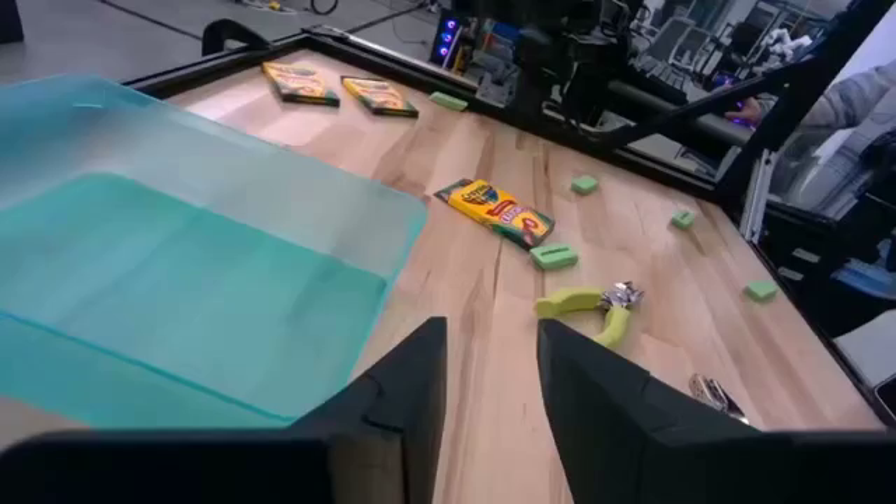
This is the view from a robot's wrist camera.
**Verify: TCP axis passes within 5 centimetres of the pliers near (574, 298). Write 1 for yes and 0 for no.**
0

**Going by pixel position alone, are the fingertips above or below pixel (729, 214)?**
below

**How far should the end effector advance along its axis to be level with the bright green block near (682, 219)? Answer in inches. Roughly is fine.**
14 inches

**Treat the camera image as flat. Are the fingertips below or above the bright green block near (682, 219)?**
below

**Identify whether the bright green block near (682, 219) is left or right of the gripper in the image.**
right

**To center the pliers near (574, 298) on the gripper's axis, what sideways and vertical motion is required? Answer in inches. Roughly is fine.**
right: 3 inches, down: 3 inches

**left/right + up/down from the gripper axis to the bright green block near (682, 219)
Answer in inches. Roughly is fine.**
right: 9 inches, down: 3 inches

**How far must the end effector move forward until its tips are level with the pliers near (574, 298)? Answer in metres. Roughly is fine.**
0.19 metres

